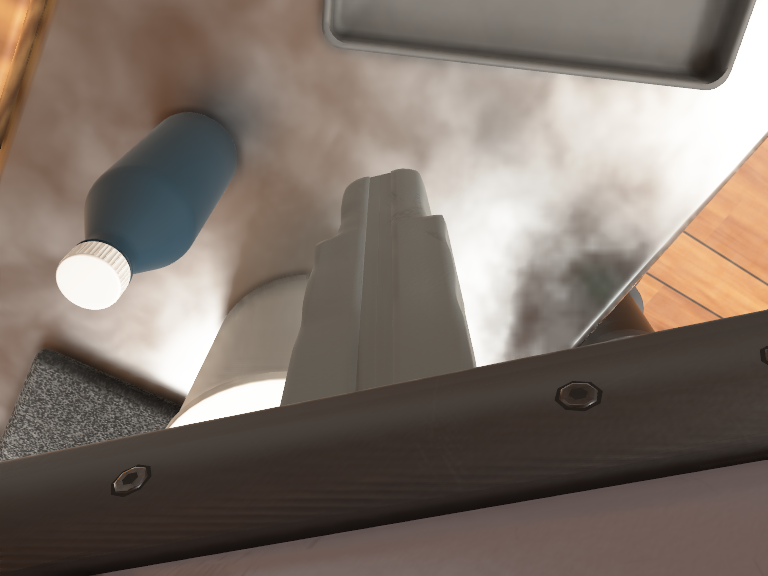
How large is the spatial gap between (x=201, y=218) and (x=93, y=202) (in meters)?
0.068

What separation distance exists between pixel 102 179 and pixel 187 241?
6.2 centimetres

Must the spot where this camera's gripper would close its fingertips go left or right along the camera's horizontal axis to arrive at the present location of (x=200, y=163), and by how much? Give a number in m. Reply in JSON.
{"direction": "left", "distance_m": 0.129}

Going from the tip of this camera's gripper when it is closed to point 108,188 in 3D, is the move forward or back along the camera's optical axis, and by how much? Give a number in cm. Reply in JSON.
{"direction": "forward", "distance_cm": 20.4}

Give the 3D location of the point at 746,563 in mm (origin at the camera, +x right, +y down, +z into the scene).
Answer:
(26, 20, 47)

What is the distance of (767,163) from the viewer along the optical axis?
1490mm

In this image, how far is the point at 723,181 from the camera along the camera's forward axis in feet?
1.797

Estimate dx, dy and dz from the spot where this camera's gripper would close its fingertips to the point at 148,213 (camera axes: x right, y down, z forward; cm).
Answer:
(-14.0, -2.3, 19.9)

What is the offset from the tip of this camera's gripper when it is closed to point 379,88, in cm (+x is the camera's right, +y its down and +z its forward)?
(-0.5, -13.5, 32.6)

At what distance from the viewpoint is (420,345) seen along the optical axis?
0.101 meters

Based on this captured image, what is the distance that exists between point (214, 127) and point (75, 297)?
0.682 ft

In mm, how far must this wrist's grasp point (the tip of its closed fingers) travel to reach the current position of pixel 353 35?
342

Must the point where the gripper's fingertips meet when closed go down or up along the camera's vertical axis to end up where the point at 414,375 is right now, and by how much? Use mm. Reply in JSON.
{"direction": "down", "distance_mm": 34}

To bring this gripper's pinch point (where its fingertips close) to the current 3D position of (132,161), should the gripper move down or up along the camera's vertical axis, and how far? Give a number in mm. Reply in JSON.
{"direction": "up", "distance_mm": 58}

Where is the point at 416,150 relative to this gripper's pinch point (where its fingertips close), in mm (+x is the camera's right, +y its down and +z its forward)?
(25, -91, 350)

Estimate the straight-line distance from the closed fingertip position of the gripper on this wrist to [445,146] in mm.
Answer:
364

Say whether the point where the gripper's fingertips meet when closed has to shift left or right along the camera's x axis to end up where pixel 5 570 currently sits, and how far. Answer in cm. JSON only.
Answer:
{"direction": "left", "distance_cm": 4.1}

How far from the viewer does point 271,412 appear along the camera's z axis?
0.079m

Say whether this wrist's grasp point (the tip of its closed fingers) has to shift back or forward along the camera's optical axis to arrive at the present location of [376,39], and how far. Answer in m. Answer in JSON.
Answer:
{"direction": "forward", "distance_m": 0.298}

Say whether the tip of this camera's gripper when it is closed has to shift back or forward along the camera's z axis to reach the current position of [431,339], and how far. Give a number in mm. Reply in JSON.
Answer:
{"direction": "back", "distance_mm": 82}
